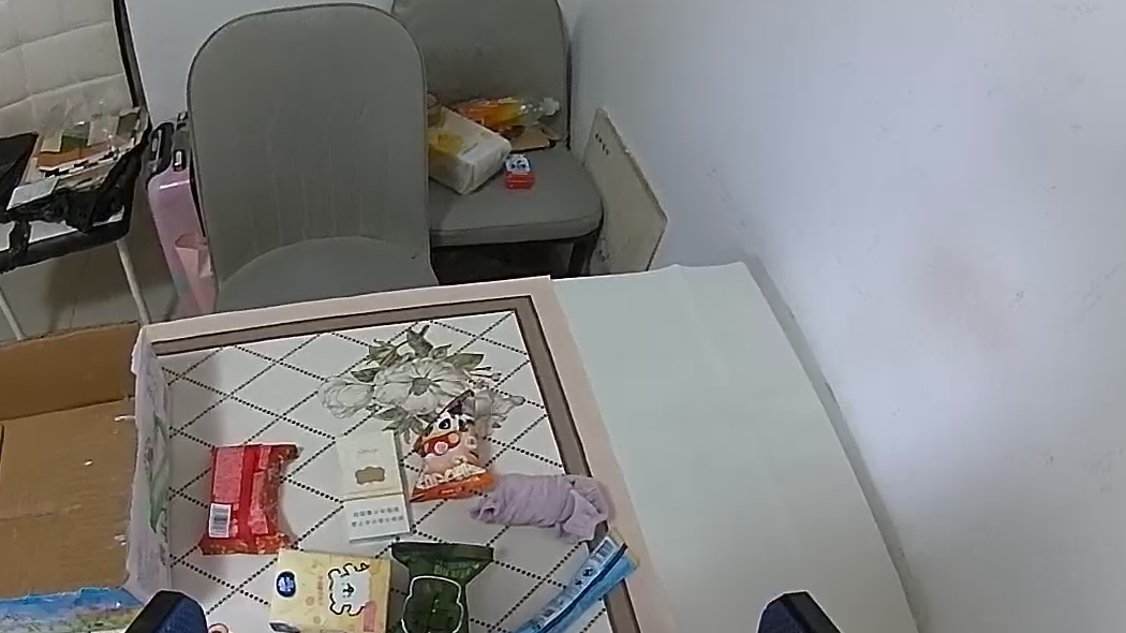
To put the purple cloth @ (567, 504) where the cardboard box @ (6, 490) is, should it go right or left in the photo?
Left
Imagine someone sliding the cardboard box @ (6, 490) over to the red packet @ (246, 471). Right or left, in the image?
Right
In the photo, is the orange panda snack bag @ (454, 446) right or left of the cardboard box @ (6, 490)?
Right
Is the orange panda snack bag @ (454, 446) small enough across to fit between gripper fingers set to 12 cm? Yes or no?
Yes
